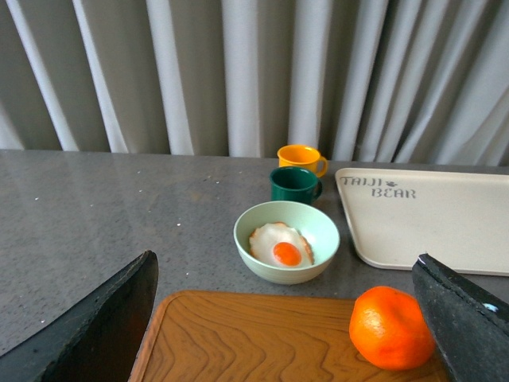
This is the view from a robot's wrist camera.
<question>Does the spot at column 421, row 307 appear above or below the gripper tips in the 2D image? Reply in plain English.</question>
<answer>The spot at column 421, row 307 appears below the gripper tips in the 2D image.</answer>
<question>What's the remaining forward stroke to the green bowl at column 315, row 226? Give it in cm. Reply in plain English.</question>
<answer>Moving straight along its axis, the tool tip reaches the level of the green bowl at column 315, row 226 after 28.2 cm.</answer>
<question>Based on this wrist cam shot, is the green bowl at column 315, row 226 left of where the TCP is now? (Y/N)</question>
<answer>N</answer>
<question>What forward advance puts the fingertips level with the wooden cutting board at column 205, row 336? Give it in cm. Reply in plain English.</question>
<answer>Only counting the approach direction, the wooden cutting board at column 205, row 336 is forward of the fingertip plane by 13.0 cm.</answer>
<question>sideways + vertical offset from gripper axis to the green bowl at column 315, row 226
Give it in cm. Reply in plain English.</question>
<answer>To line the gripper up with the green bowl at column 315, row 226 in its own frame, it should move 7.7 cm to the right and 18.8 cm down.</answer>
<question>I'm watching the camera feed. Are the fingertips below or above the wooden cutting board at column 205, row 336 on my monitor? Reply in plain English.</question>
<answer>The fingertips appear above the wooden cutting board at column 205, row 336 in the 2D image.</answer>
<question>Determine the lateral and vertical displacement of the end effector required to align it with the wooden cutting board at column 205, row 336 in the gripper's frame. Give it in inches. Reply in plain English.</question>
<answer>The sideways and vertical offset from the gripper's axis to the wooden cutting board at column 205, row 336 is 2.3 in to the left and 8.5 in down.</answer>
